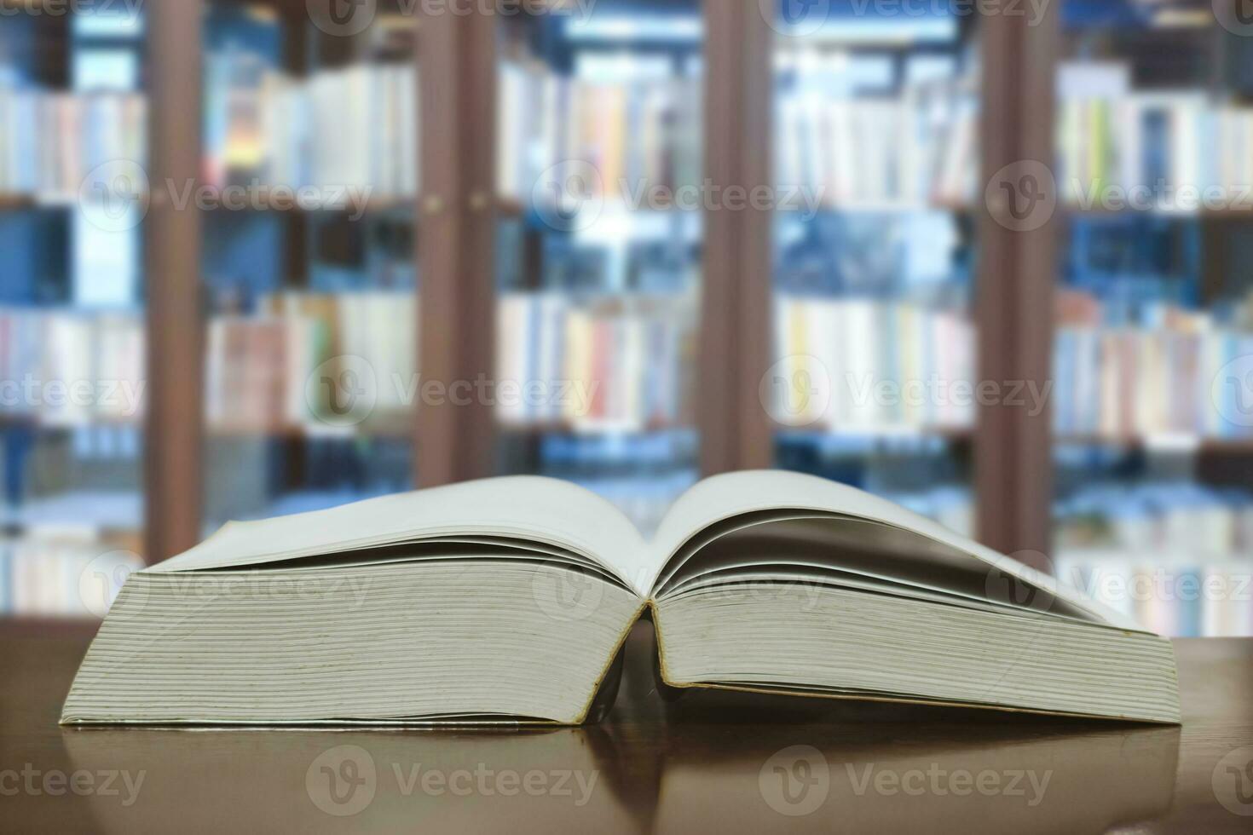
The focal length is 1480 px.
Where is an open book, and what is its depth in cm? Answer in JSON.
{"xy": [573, 615], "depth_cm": 43.7}
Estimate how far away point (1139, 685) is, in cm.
45.3
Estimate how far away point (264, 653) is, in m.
0.439
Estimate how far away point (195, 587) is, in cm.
44.1
